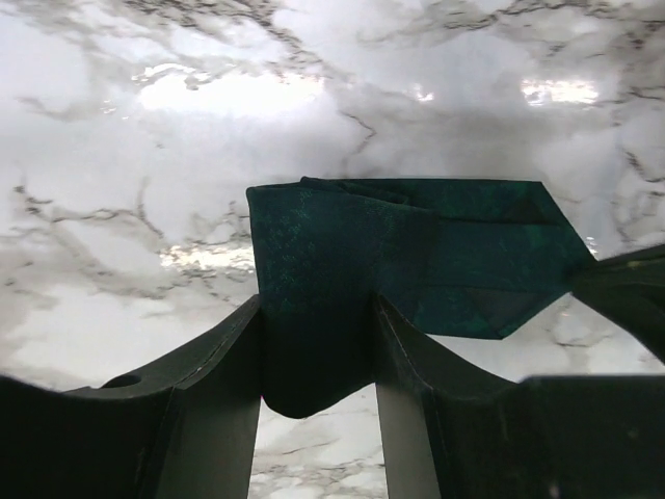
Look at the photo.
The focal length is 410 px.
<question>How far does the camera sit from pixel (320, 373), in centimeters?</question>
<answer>around 13.2cm</answer>
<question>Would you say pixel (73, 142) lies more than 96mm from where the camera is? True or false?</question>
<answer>true</answer>
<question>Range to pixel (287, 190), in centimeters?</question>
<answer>around 12.3cm</answer>
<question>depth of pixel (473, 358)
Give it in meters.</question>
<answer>around 0.214m</answer>
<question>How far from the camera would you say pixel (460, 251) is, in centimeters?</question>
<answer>around 18.8cm</answer>
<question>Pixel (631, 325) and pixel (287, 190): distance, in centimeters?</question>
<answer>around 14.0cm</answer>
